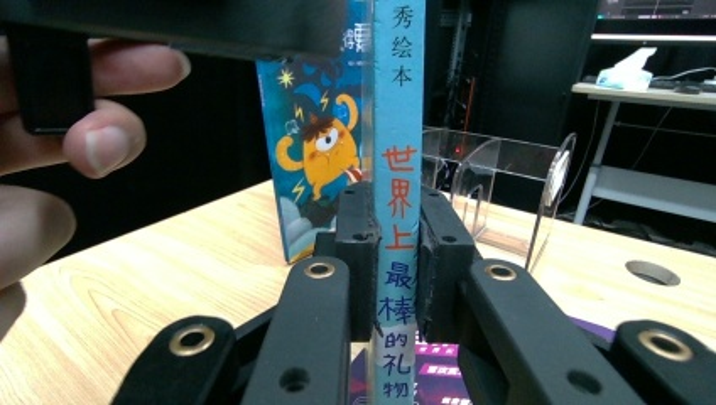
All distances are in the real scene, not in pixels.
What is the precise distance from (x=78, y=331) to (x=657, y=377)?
38.8cm

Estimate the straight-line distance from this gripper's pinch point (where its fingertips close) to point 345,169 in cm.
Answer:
32.7

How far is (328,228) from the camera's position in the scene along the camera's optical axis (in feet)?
1.42

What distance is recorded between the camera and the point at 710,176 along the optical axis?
1.51m

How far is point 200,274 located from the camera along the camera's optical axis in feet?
1.27

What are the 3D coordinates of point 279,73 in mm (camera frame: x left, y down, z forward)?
(74, -122, 348)

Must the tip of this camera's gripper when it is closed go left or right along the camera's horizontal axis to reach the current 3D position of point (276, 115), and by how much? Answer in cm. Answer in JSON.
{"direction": "left", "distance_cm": 8.7}

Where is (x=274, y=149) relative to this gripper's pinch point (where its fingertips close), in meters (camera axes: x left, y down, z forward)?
(0.090, -0.058, 0.248)

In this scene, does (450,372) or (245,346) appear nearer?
(245,346)

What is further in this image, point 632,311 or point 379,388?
point 632,311

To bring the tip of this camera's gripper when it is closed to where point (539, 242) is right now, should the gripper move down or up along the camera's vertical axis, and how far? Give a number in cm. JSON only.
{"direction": "down", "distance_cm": 3.3}

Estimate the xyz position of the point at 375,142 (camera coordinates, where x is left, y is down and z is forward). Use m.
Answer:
(-0.004, -0.013, 0.079)

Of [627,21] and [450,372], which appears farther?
[627,21]

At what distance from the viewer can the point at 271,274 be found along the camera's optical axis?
0.39m

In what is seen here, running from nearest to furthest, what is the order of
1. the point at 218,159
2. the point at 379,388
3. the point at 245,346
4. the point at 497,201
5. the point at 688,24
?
1. the point at 245,346
2. the point at 379,388
3. the point at 218,159
4. the point at 688,24
5. the point at 497,201

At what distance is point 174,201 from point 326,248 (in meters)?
1.13

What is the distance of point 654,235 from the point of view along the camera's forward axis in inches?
69.93

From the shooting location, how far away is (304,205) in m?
0.40

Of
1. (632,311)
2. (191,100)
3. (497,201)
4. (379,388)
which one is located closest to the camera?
(379,388)

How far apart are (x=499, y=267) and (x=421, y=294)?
19 mm

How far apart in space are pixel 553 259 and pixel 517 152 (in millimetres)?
133

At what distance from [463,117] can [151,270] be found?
188.7 centimetres

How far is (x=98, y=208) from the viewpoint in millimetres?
897

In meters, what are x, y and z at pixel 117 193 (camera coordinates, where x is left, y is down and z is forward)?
(0.611, -0.023, 0.929)

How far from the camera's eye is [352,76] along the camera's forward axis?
1.365 ft

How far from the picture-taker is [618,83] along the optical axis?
1235mm

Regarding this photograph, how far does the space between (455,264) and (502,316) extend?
1.9 centimetres
